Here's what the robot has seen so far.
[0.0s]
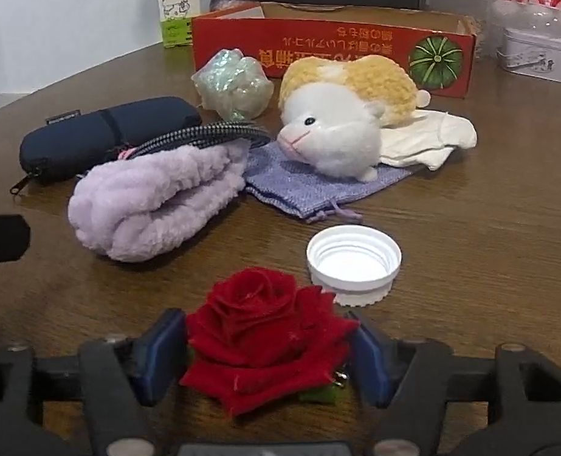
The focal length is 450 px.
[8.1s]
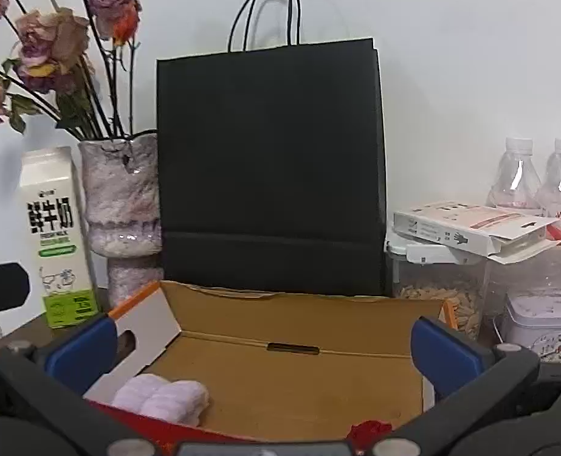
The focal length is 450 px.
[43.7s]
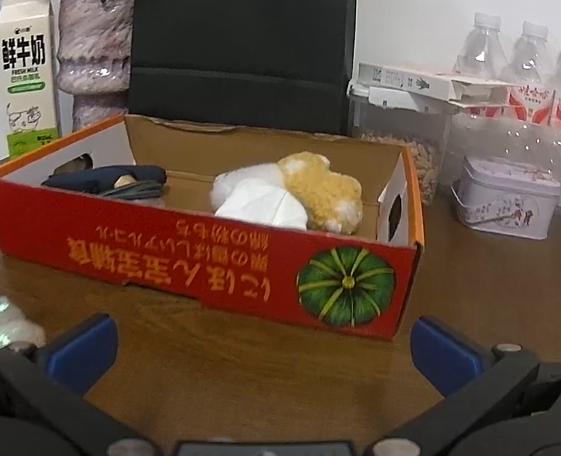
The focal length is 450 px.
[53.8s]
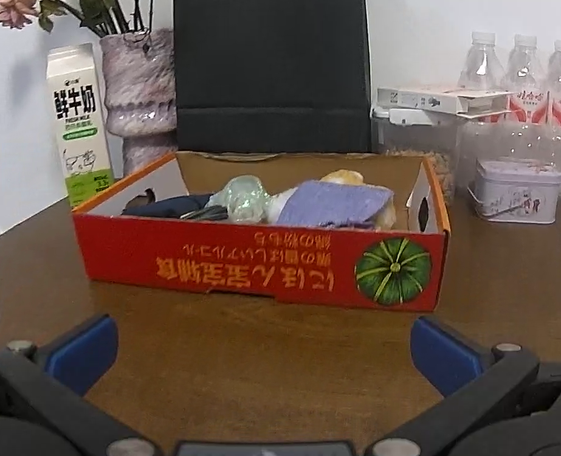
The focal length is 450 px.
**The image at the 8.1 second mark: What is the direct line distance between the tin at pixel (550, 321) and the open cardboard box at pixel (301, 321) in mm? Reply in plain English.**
It comes to 262 millimeters.

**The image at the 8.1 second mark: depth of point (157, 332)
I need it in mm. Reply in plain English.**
Its depth is about 485 millimeters.

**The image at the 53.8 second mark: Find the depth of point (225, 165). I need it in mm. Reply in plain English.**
Close to 575 millimeters.

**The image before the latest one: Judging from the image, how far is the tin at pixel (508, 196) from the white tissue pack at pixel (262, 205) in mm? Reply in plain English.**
256 millimeters or so.

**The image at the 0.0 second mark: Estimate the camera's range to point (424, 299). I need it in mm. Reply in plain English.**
The depth is 190 millimeters.

